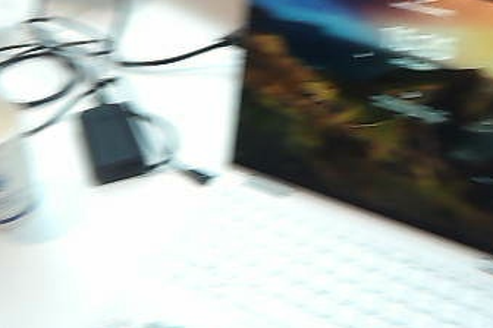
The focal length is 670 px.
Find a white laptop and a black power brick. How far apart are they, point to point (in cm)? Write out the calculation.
White laptop: pixel (382, 254), depth ~ 51.1 cm
Black power brick: pixel (113, 147), depth ~ 59.7 cm
Gap in the image plane ~ 24.2 cm
Depth gap = 59.7 - 51.1 = 8.6 cm
Distance = sqrt(gap in the image plane**2 + depth gap**2) = sqrt(24.2**2 + 8.6**2) = 25.7 cm
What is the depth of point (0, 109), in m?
0.53
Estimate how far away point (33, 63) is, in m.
0.74
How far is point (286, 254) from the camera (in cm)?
51.3
